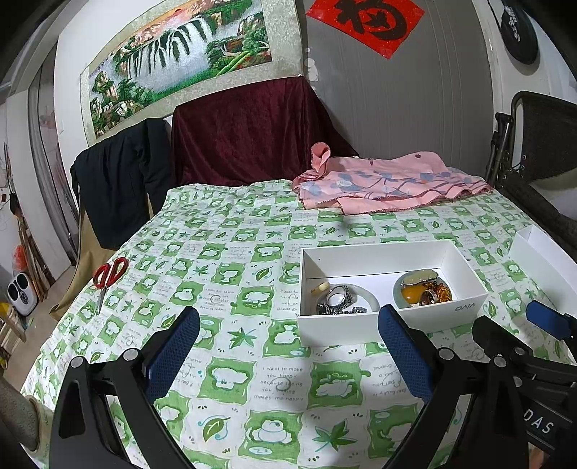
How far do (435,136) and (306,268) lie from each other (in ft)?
2.488

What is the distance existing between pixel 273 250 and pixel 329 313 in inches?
5.55

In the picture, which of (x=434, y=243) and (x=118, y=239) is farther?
(x=118, y=239)

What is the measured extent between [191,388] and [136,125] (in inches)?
36.10

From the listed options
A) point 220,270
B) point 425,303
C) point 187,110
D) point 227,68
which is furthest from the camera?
point 227,68

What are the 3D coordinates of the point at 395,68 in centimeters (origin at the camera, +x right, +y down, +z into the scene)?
(36.0, -60.4, 51.1)

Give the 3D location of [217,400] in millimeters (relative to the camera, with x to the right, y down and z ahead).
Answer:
(-60, 129, 145)

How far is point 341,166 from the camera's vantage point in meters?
0.628

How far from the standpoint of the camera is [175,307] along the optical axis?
0.789 ft

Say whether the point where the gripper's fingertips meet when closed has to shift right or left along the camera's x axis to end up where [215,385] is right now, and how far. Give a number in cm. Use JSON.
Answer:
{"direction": "left", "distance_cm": 6.5}

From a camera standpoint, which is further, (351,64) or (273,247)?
(351,64)

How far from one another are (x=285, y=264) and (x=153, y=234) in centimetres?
32.8

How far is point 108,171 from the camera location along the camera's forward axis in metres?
0.625

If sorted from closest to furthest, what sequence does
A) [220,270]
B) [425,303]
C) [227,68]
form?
[425,303] < [220,270] < [227,68]

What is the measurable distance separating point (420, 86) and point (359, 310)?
0.799 m

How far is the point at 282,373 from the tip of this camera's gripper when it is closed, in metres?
0.082

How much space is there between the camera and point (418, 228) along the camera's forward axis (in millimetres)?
322

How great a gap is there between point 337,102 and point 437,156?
0.400 metres

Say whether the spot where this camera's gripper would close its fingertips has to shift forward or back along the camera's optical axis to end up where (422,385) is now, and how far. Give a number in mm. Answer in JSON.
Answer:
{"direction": "back", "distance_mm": 77}

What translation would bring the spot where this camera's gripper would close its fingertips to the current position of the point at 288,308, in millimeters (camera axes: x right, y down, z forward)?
(-1, 32, 97)

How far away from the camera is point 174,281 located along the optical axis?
28.5 cm

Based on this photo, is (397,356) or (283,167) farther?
(283,167)

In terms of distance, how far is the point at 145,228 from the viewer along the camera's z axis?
1.491 ft

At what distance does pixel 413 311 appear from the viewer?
154mm

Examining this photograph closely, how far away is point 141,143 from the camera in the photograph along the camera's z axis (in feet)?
2.059

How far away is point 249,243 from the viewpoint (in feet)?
1.129

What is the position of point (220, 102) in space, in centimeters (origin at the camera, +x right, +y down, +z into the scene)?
(-18.9, -38.7, 49.2)
